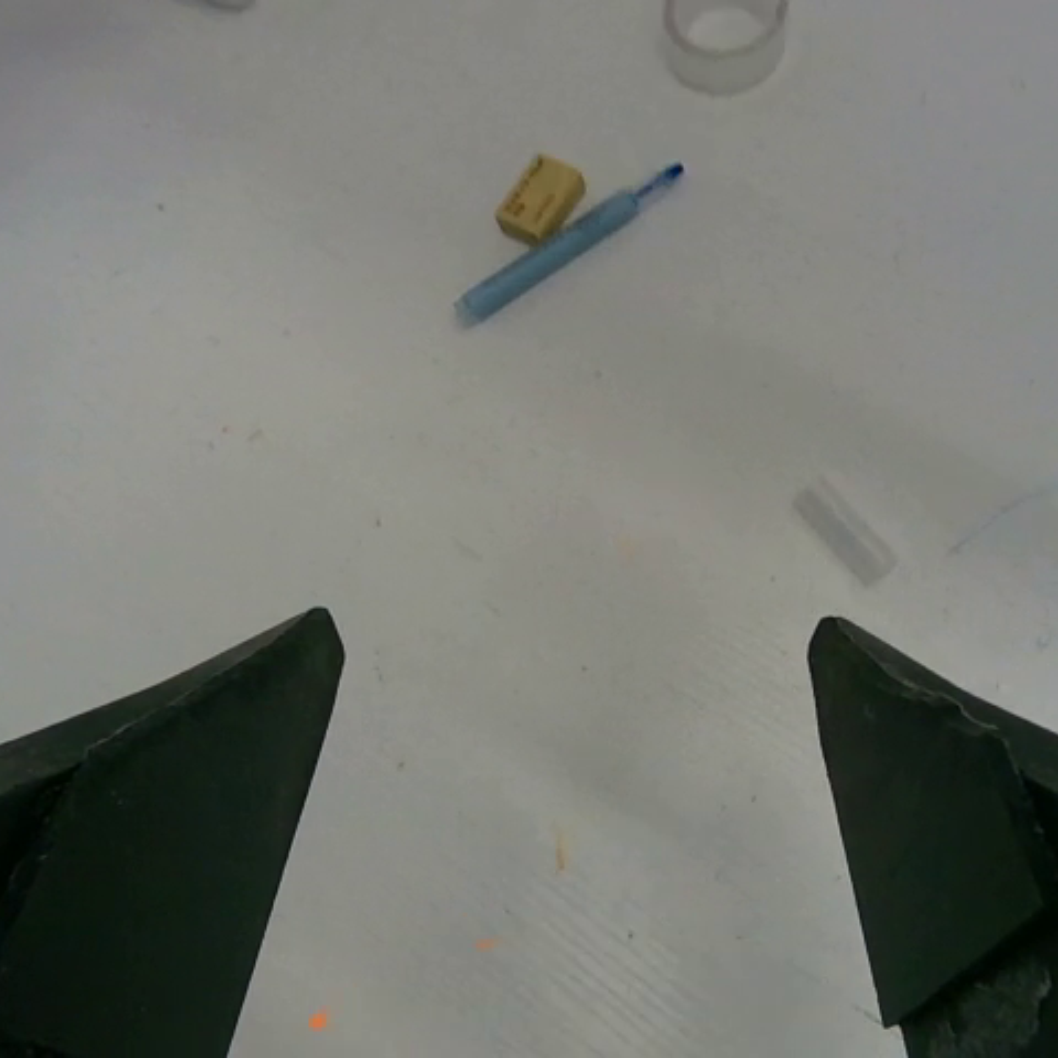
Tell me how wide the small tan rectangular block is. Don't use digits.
One inch.
